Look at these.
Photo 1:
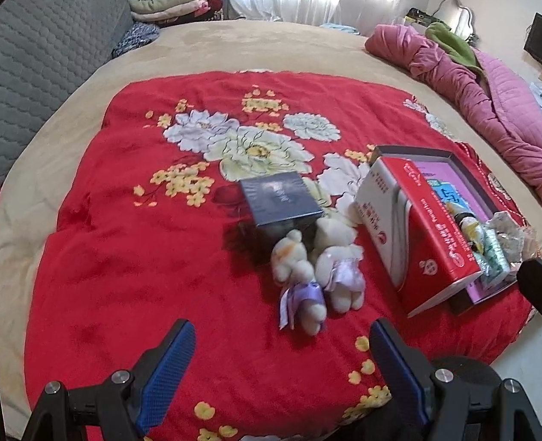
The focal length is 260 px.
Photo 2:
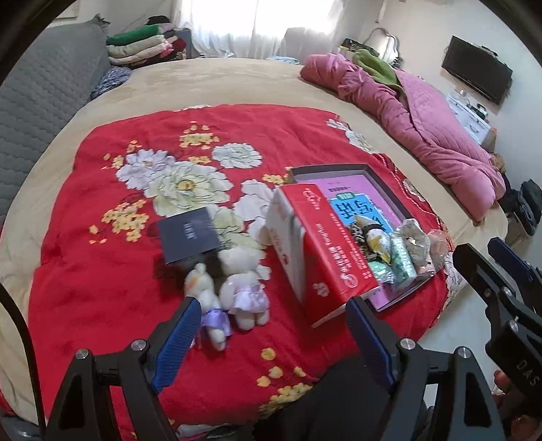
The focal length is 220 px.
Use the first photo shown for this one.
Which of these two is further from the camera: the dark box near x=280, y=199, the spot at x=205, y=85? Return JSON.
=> {"result": "spot at x=205, y=85"}
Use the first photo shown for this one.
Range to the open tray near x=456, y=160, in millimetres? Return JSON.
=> {"result_mm": 456}
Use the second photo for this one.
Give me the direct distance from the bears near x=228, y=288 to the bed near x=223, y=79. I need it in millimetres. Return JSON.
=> {"result_mm": 1038}
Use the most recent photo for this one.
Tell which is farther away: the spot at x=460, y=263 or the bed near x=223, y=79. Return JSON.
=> {"result": "bed near x=223, y=79"}
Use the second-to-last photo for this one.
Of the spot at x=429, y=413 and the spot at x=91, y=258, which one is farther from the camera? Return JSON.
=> {"result": "spot at x=91, y=258"}
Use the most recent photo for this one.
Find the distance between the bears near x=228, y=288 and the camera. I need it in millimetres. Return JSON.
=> {"result_mm": 247}
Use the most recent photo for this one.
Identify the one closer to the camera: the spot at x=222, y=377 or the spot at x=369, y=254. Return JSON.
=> {"result": "spot at x=222, y=377"}
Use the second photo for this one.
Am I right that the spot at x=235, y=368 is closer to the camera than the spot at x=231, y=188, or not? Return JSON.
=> {"result": true}
